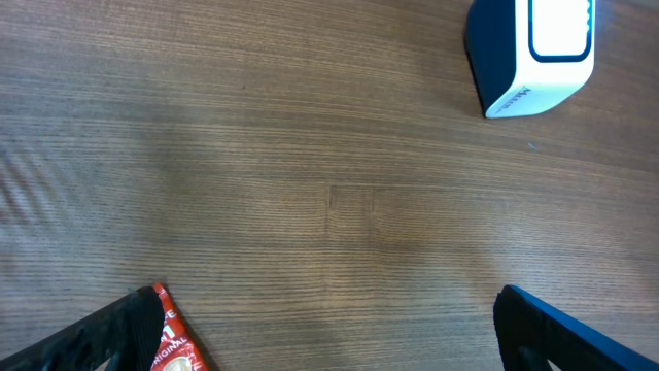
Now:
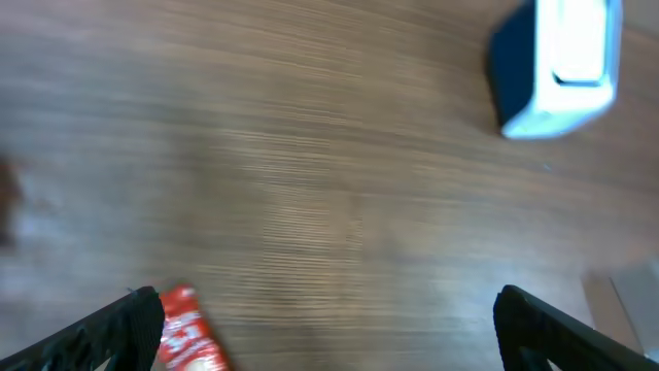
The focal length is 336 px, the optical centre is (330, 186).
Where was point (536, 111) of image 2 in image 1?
[518, 89]
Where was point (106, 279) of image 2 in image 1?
[79, 282]
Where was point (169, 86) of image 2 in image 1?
[136, 82]
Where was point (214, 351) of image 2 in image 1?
[192, 350]
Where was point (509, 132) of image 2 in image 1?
[491, 112]
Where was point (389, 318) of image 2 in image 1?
[374, 308]
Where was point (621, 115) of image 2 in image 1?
[608, 90]
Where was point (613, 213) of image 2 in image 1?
[602, 190]
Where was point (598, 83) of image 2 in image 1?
[579, 58]
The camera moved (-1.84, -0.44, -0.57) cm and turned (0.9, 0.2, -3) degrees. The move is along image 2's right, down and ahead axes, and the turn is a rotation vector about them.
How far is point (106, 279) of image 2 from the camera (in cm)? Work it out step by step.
Match in image 1: (79, 282)
Lens distortion: small
Corrected for the turn = (79, 282) rotated by (-0.9, -0.2, 3) degrees = (71, 275)
Parallax in x = 71 - 106 = -35 px
Pixels from centre = 71 - 330 = -259 px
Depth = (focal length · move right - pixels from centre · move ahead) / parallax = (336 · (-1.84) - (-259) · (-0.57)) / (-35) = (-618.24 - 147.63) / (-35) = -765.87 / (-35) = 21.9 cm
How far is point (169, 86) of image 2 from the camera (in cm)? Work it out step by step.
Match in image 1: (136, 82)
Lens distortion: small
Corrected for the turn = (136, 82) rotated by (-0.9, -0.2, 3) degrees = (141, 78)
Parallax in x = 141 - 169 = -28 px
Pixels from centre = 141 - 330 = -189 px
Depth = (focal length · move right - pixels from centre · move ahead) / parallax = (336 · (-1.84) - (-189) · (-0.57)) / (-28) = (-618.24 - 107.73) / (-28) = -725.97 / (-28) = 25.9 cm
